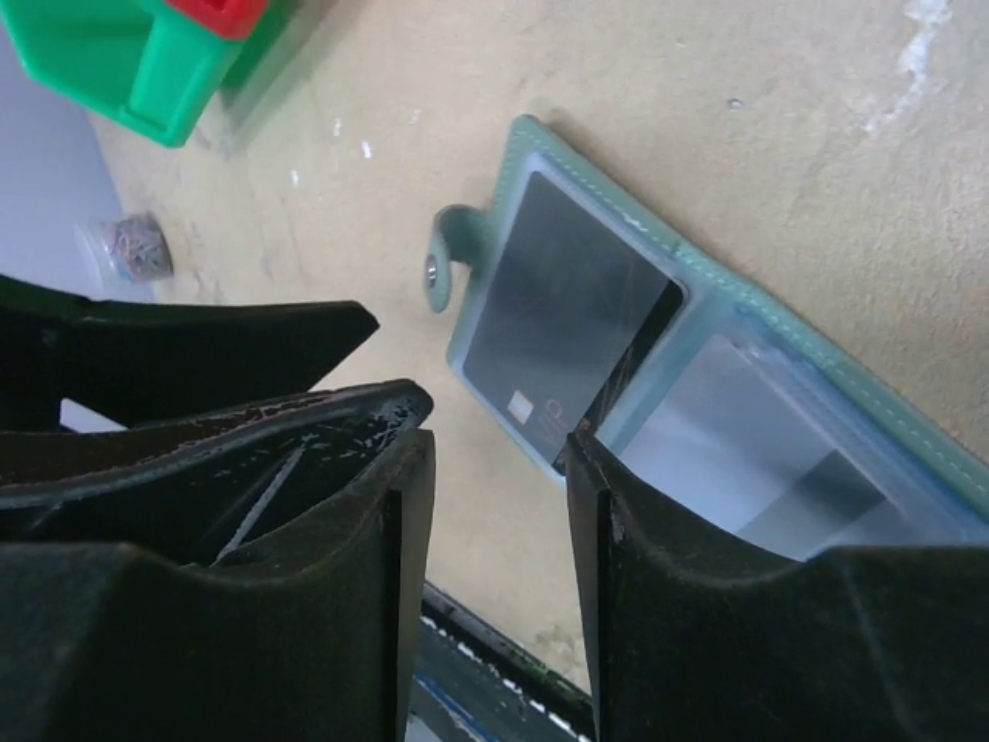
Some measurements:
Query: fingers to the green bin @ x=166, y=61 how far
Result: ~0.225 m
